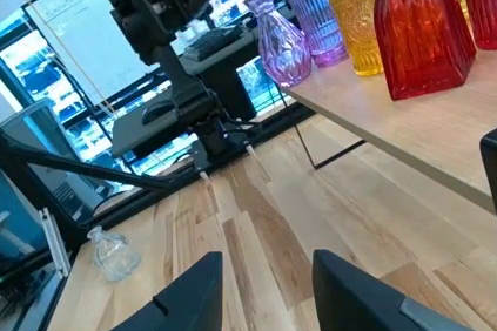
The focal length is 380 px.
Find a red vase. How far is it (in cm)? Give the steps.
Pixel: (428, 49)
Edges: (380, 46), (466, 28)
Size in the image = sqrt((466 - 380)^2 + (46 - 28)^2) = 88 px
Actual size: about 6.0 cm
Distance = focal length * actual size / size in the image = 380 * 6.0 / 88 = 25.9 cm
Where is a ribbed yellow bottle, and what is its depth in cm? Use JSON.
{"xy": [360, 11], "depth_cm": 33.3}
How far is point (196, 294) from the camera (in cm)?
7.7
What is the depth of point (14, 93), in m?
3.116
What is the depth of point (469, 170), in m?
0.192
